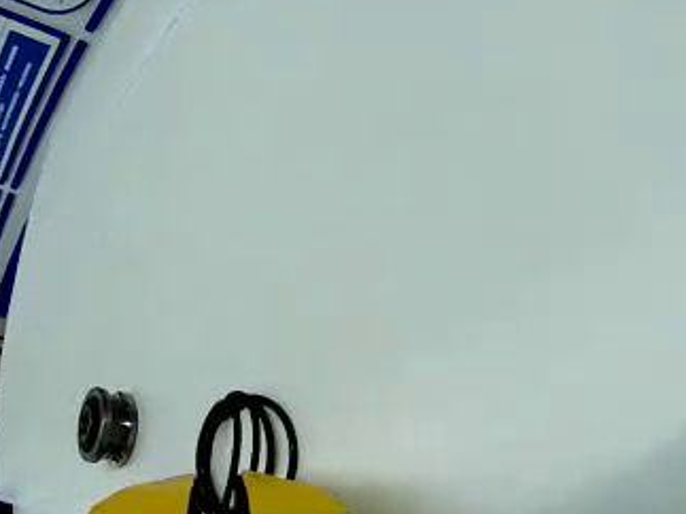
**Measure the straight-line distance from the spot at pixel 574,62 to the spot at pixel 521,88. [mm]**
approx. 18 mm

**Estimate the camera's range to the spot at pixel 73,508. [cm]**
approx. 22.2 cm

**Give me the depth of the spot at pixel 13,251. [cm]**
approx. 267.1 cm

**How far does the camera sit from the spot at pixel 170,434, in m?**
approx. 0.174 m

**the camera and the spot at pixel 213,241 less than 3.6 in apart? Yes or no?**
no

